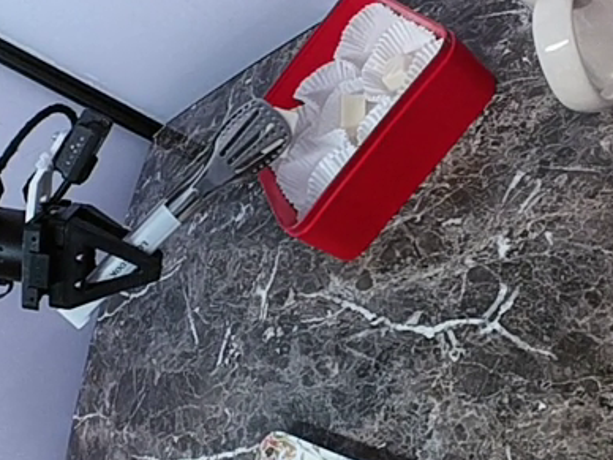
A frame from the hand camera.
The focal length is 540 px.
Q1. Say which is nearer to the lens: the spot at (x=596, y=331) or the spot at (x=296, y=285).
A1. The spot at (x=596, y=331)

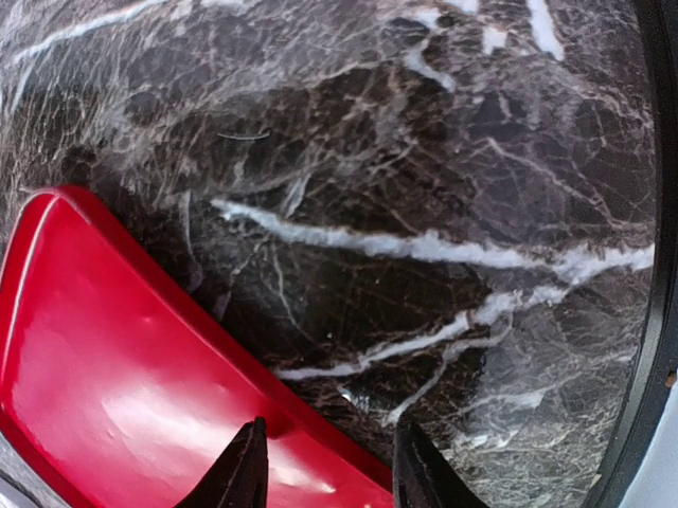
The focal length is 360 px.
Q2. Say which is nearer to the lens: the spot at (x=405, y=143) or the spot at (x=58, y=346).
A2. The spot at (x=405, y=143)

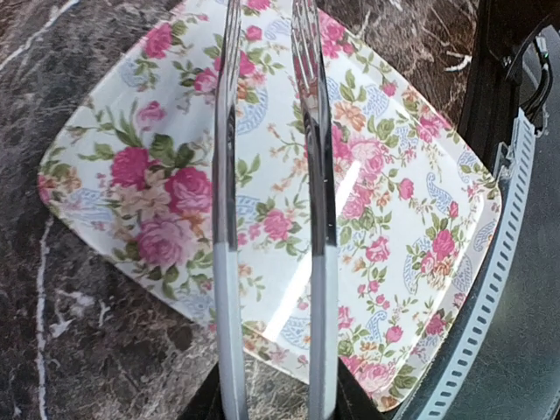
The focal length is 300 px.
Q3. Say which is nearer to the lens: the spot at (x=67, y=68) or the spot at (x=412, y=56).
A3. The spot at (x=67, y=68)

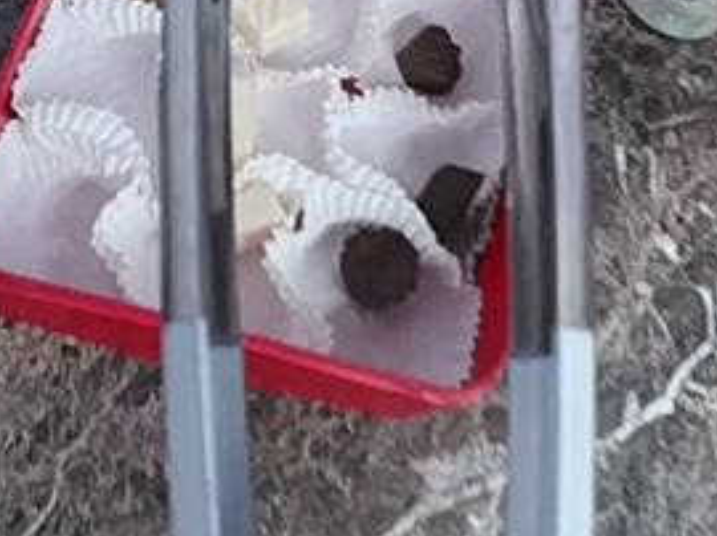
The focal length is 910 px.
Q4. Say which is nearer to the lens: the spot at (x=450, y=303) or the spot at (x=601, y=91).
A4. The spot at (x=450, y=303)

